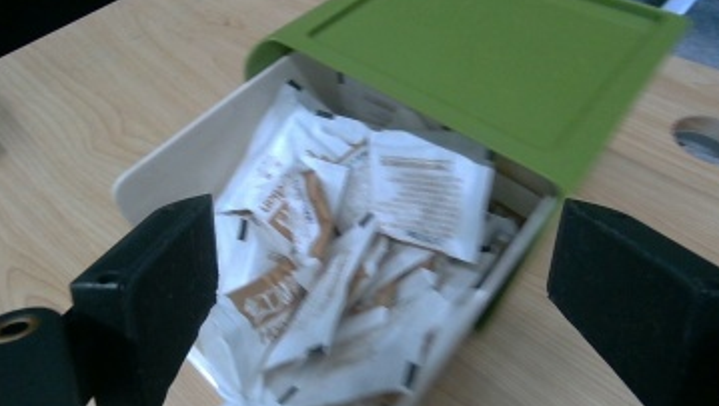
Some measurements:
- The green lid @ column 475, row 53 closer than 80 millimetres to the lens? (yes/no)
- no
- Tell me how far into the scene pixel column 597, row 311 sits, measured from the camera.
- 83 millimetres
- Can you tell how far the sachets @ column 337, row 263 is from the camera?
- 180 millimetres
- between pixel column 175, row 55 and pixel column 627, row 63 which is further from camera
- pixel column 175, row 55
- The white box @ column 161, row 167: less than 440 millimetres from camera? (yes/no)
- yes
